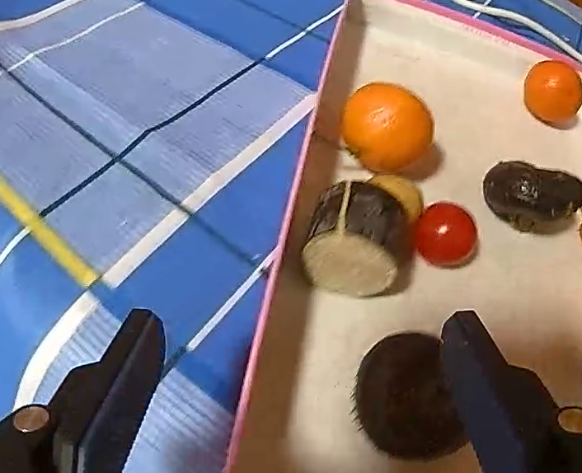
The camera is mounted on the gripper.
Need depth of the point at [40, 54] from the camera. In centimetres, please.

24.0 centimetres

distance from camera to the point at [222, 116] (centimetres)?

23.8 centimetres

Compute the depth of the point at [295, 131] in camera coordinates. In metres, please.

0.241 metres

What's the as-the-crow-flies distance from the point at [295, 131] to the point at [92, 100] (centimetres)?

10.1 centimetres

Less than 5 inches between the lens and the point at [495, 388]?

yes

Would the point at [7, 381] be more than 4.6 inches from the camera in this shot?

yes

